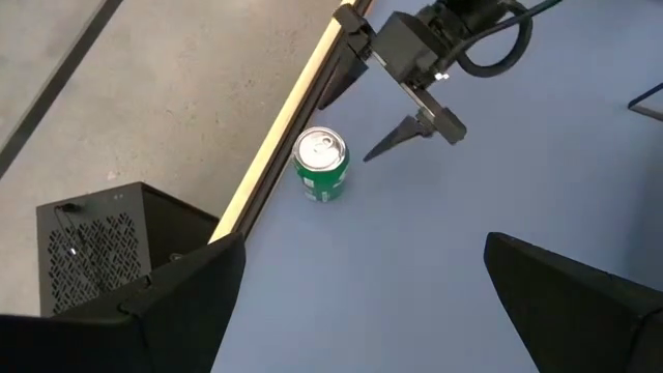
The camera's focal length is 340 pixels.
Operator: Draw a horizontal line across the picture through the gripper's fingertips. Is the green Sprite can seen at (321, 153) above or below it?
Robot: Above.
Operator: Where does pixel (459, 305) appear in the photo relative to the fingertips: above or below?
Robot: Below.
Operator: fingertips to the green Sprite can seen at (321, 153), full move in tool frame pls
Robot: Left: 1.0 inches, then down: 1.4 inches, then forward: 10.7 inches.
